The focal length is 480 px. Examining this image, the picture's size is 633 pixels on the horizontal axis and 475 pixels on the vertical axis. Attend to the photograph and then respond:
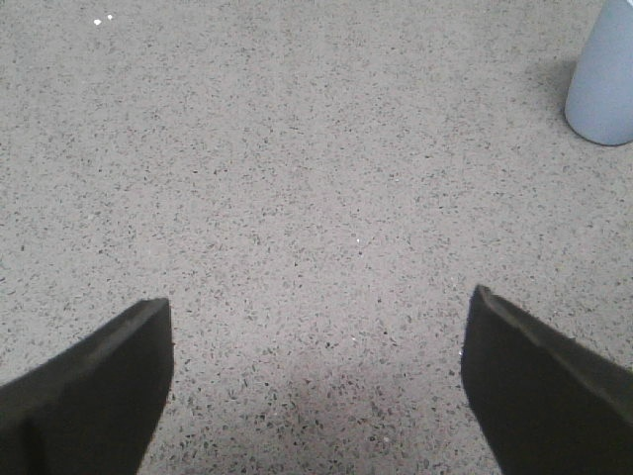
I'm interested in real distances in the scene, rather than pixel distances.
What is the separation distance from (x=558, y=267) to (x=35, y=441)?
0.300 metres

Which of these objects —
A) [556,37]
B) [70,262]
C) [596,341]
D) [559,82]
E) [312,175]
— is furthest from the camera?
[556,37]

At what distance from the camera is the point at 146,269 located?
297 mm

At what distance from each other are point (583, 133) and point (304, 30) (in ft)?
0.782

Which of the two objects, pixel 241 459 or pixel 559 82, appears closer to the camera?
pixel 241 459

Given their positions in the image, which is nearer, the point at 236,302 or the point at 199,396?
the point at 199,396

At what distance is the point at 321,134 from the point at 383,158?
49 mm

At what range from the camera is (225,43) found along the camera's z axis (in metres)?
0.413

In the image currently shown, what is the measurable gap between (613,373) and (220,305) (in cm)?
23.5

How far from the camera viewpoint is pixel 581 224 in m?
0.318

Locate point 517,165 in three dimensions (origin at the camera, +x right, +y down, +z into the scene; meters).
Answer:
(0.141, -0.035, 0.344)

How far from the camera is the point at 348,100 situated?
1.240 ft

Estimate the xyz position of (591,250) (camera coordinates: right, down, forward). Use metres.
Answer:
(0.172, 0.022, 0.307)

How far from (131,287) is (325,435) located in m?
0.141

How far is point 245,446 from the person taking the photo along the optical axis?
24.4 centimetres

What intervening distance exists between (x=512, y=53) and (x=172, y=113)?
0.282 m

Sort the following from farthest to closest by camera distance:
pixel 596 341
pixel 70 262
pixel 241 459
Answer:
pixel 70 262 → pixel 596 341 → pixel 241 459

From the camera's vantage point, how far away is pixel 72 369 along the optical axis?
7.5 cm

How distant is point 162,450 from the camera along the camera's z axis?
0.797 feet

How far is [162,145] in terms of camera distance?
350 mm

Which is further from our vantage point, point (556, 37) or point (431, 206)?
point (556, 37)

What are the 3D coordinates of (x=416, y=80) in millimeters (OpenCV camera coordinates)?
(80, -108, 391)

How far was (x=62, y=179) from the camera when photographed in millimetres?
333
